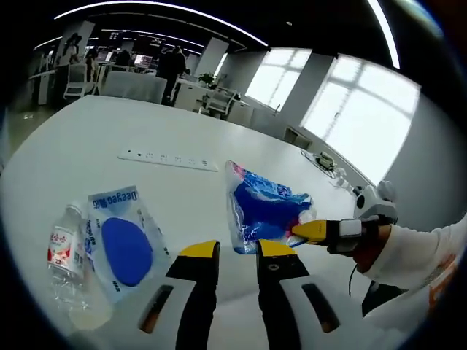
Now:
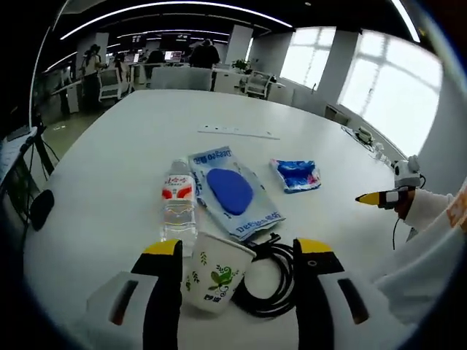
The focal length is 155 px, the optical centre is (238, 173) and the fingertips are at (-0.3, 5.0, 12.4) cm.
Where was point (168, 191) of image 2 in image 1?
[50, 250]
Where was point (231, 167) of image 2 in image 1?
[133, 217]
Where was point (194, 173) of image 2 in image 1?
[89, 221]
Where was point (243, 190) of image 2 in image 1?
[141, 253]
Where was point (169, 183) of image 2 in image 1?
[51, 240]
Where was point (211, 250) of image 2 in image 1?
out of view
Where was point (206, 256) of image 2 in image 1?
out of view
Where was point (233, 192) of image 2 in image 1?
[129, 253]
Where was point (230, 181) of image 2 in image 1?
[128, 237]
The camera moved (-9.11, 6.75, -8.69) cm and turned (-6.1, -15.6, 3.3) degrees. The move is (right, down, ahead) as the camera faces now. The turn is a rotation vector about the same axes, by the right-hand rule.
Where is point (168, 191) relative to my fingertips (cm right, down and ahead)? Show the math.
In image 1: (50, 250)
Lens distortion: too large to triangulate
Estimated depth ≈ 19.8 cm
Right of the camera ≈ -9.6 cm
Down from the camera ≈ 2.5 cm
From the fingertips = (right, down, depth) − fingertips = (-9.6, 2.5, 19.8) − (-0.3, 5.0, 12.4) = (-9.3, -2.5, 7.4) cm
Would the fingertips close on that exact spot? no
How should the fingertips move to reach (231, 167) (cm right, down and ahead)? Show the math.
In image 1: (133, 217)
Lens distortion: too large to triangulate
Estimated depth ≈ 33.6 cm
Right of the camera ≈ -1.4 cm
Down from the camera ≈ -1.4 cm
From the fingertips = (right, down, depth) − fingertips = (-1.4, -1.4, 33.6) − (-0.3, 5.0, 12.4) = (-1.1, -6.4, 21.2) cm
Would the fingertips close on that exact spot? no
